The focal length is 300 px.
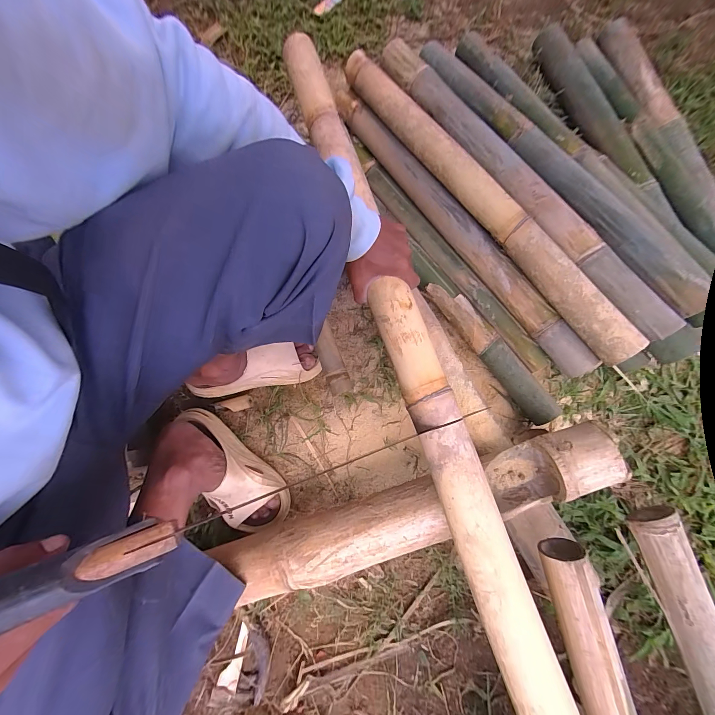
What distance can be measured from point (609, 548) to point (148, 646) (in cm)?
69.3

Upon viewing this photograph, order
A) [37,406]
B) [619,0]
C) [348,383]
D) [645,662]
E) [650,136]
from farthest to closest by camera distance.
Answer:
[619,0] > [650,136] > [645,662] > [348,383] > [37,406]

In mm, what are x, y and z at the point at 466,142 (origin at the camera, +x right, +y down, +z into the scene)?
(186, -368, 518)

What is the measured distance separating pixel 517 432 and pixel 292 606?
51.7 centimetres

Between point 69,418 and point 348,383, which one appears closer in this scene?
point 69,418

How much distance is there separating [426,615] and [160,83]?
0.79 meters

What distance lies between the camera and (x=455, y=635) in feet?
1.77

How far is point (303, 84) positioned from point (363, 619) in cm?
93.9

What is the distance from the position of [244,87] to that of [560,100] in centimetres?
68.2

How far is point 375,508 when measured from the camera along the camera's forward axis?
0.45 m

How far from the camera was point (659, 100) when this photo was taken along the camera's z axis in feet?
1.91

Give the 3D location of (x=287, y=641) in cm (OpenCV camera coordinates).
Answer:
(-12.5, 50.5, 54.0)

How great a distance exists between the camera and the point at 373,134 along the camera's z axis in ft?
1.94

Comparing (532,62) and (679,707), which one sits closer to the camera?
(679,707)

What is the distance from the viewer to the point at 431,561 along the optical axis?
1.840ft

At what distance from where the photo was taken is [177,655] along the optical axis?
36.6 cm

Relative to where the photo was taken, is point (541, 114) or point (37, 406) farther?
point (541, 114)

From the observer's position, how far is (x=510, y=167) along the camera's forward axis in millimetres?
496

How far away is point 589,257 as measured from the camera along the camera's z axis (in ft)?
1.51

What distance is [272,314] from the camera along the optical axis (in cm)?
30.8

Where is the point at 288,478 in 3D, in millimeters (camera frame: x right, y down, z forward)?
(-132, 233, 585)

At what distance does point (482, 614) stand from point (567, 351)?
0.39m

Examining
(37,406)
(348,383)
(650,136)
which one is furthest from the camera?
(650,136)
